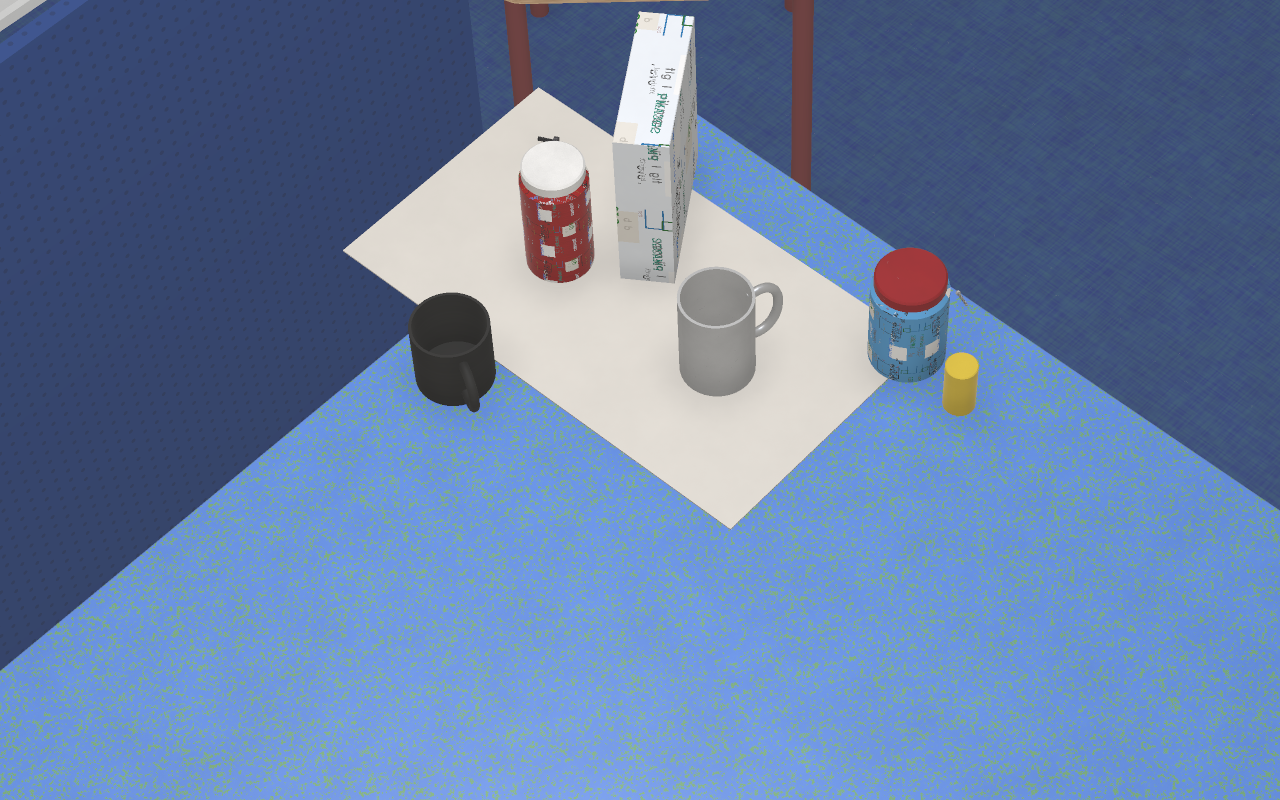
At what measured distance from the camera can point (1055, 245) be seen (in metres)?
4.392

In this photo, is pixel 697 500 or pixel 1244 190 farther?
pixel 1244 190

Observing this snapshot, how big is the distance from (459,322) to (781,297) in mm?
321

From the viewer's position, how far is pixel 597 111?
456.8cm

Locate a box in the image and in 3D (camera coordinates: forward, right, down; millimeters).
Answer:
[656,147], at (3013, 16, -243)

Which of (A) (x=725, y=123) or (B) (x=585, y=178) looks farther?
(A) (x=725, y=123)

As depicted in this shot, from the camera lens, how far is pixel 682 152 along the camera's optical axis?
312.8 centimetres

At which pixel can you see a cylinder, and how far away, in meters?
[960,384], 3.029 meters

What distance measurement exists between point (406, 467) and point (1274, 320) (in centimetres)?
166.8

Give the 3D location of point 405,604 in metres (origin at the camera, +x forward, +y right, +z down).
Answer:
(2.964, -0.222, 0.193)

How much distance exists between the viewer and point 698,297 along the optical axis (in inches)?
121.16

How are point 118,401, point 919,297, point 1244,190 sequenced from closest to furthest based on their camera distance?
point 919,297 → point 118,401 → point 1244,190

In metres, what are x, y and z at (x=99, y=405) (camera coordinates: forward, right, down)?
(3.446, -0.594, 0.006)

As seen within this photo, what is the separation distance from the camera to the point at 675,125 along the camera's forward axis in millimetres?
3042

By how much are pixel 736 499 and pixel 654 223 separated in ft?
0.967

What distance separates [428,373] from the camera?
306.5cm

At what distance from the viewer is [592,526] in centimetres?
301.0

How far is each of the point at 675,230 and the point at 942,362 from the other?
0.976ft

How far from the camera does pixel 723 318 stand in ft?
10.206
